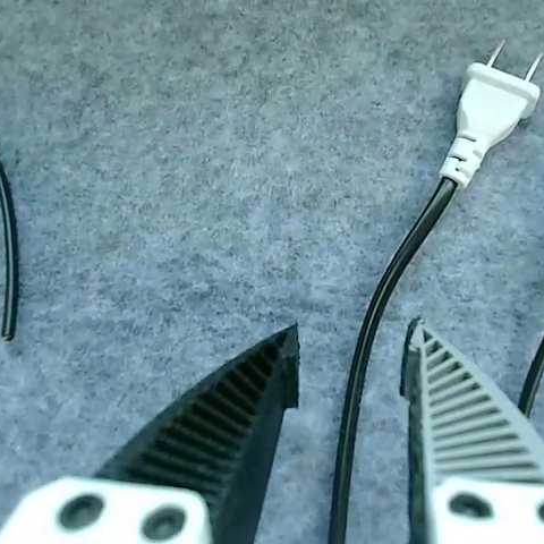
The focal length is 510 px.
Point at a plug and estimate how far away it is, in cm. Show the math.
Pixel: (498, 99)
Edges: (464, 187), (507, 72)
Apparent span = √((507 - 464)² + (187 - 72)²) = 123 px
True span ≈ 3.7 cm
Distance from the camera = focal length × true span / apparent span = 510 × 3.7 / 123 = 15.3 cm
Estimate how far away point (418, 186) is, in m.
0.162
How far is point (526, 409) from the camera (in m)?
0.140
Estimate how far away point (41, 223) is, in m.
0.165
